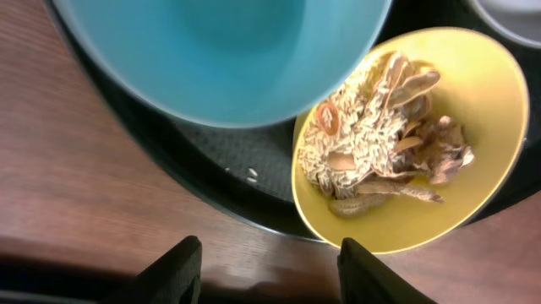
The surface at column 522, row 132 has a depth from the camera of 15 centimetres.
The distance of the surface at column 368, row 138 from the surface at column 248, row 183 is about 8 centimetres.
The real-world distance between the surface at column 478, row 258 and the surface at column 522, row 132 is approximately 17 centimetres.
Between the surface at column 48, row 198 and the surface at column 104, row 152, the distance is 5 centimetres.
